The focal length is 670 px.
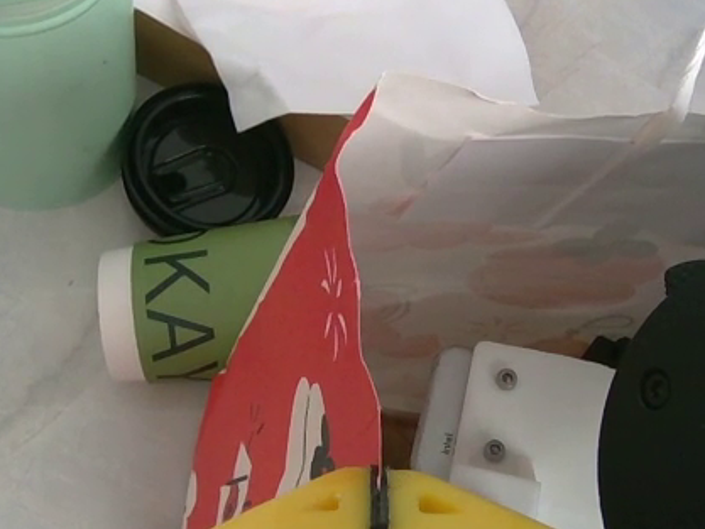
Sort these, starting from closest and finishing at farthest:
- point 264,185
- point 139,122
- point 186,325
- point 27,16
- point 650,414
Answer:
point 650,414, point 27,16, point 186,325, point 139,122, point 264,185

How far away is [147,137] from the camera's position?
34.9 cm

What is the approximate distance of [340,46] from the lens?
0.381 metres

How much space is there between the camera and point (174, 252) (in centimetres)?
29.6

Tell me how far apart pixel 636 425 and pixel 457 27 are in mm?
343

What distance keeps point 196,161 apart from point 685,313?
303 millimetres

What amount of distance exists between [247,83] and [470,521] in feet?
0.985

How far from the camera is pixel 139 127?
1.125 ft

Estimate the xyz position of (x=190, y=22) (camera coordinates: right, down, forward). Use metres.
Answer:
(-0.087, -0.130, 0.358)

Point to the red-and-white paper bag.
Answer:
(295,359)

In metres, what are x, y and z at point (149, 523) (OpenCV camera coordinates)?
(-0.094, 0.120, 0.312)

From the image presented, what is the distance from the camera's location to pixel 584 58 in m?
0.507

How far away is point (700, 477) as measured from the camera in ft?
0.314

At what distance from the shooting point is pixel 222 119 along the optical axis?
0.367 meters

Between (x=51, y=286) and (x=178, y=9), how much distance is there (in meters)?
0.165

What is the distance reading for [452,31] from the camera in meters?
0.403

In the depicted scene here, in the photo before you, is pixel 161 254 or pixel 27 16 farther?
pixel 161 254

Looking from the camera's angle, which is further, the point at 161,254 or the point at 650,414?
the point at 161,254
